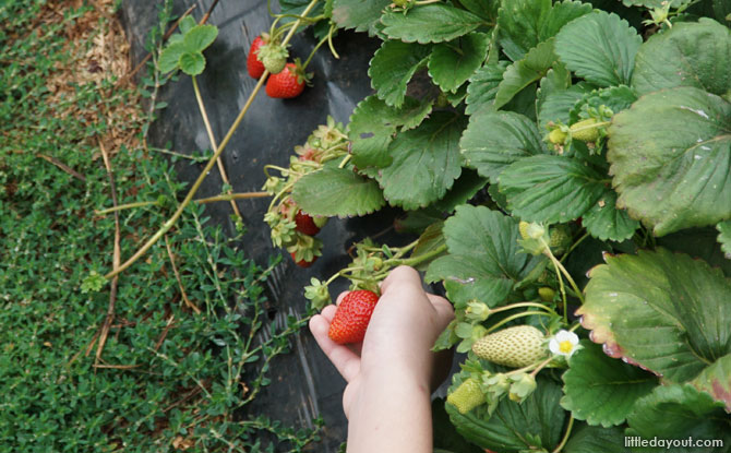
### Edge to edge, how wide is the unripe green strawberry near x=512, y=346?
2.0 centimeters.

### Edge to edge, how wide is the green leaf near x=480, y=257?
5.1 centimeters.

### If you measured the red strawberry near x=352, y=317 with a tape, what would you get along its longest side?
3.9 centimeters.

